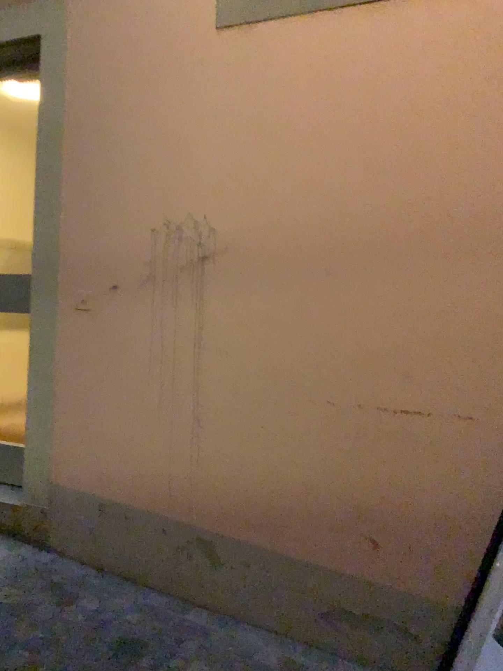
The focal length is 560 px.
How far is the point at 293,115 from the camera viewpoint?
7.06 ft

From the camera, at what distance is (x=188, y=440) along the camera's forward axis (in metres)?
2.33

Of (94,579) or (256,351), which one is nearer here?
(256,351)

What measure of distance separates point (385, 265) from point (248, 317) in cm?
56

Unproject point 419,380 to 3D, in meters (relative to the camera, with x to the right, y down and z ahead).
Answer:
(0.59, 0.18, 1.97)

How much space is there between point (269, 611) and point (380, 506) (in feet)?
2.07

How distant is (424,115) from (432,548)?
1.51 m

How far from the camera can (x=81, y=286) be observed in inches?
101

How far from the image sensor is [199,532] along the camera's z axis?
2.31 m

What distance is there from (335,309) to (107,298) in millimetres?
1043

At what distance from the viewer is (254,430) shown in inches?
86.9

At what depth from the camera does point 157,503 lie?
2395 millimetres

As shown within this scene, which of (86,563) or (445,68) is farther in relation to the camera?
(86,563)

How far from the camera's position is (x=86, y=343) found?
2533mm

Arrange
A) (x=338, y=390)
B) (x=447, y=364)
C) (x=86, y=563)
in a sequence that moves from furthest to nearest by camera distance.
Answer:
1. (x=86, y=563)
2. (x=338, y=390)
3. (x=447, y=364)

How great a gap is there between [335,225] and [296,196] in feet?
0.64

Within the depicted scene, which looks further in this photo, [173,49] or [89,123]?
[89,123]

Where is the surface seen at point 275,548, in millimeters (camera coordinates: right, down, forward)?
(96, 856, 2178)

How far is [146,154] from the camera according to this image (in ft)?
7.95

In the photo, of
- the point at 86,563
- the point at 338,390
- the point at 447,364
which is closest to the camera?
the point at 447,364

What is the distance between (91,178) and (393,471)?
180cm

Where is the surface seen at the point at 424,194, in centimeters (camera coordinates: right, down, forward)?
(61, -47, 196)

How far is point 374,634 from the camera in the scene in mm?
2018
